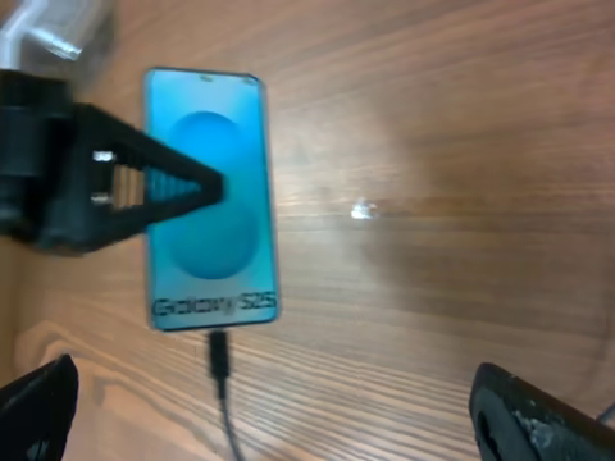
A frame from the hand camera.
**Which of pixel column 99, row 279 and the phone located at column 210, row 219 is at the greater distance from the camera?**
pixel column 99, row 279

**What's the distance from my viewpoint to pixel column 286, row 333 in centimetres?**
approximately 40.0 cm

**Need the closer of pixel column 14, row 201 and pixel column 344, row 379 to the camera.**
pixel column 14, row 201

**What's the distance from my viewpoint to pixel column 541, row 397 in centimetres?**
approximately 7.8 cm

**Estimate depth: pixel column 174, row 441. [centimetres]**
approximately 48.4 cm

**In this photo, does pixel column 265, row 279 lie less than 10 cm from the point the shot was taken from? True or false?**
false

